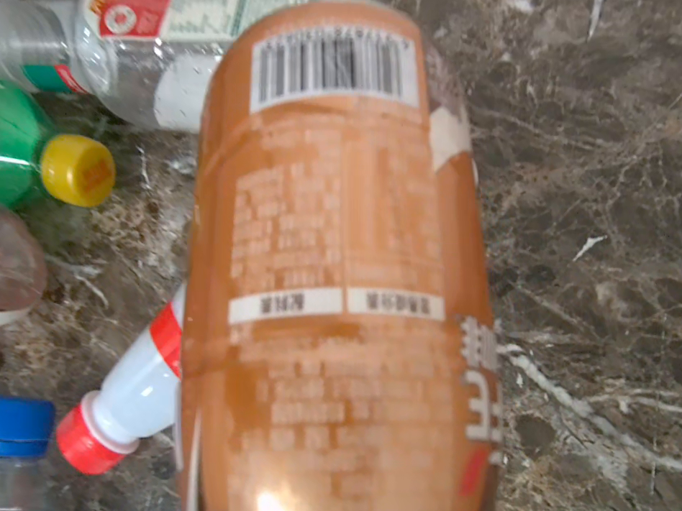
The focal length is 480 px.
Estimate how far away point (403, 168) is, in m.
0.08
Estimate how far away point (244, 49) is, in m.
0.08
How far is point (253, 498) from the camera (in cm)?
6.3
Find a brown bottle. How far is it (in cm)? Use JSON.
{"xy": [335, 323], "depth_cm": 6.7}
